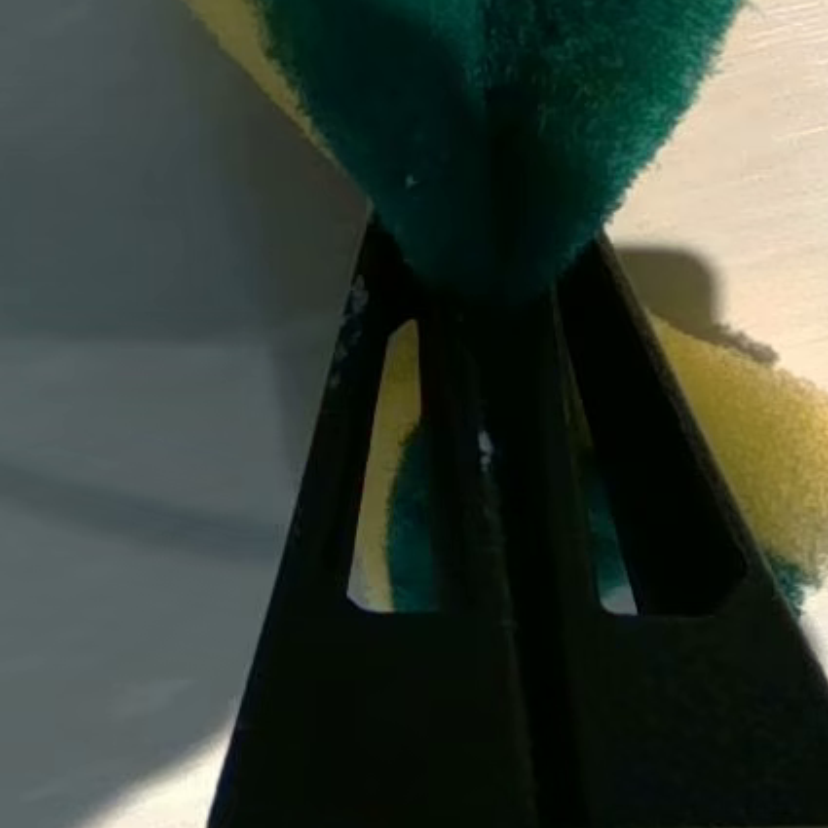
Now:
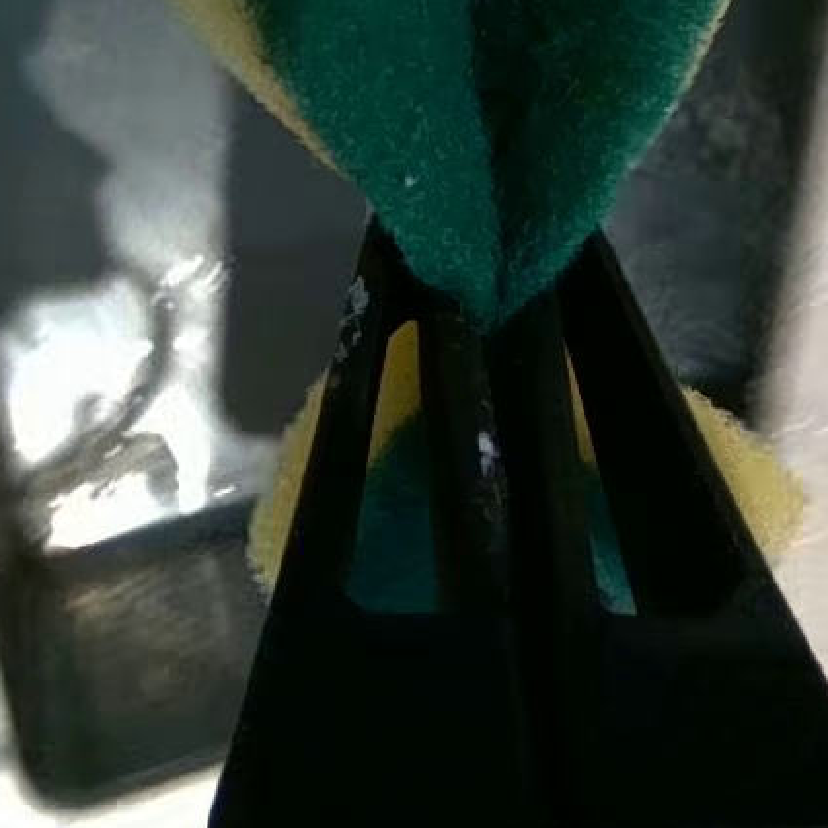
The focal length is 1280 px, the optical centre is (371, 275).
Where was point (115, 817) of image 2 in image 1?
out of view
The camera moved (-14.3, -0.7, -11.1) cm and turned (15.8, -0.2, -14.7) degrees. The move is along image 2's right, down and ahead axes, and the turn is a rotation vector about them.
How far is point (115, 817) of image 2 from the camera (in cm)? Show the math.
Same point in image 1: out of view, so can't triangulate
Depth ~ 32.5 cm
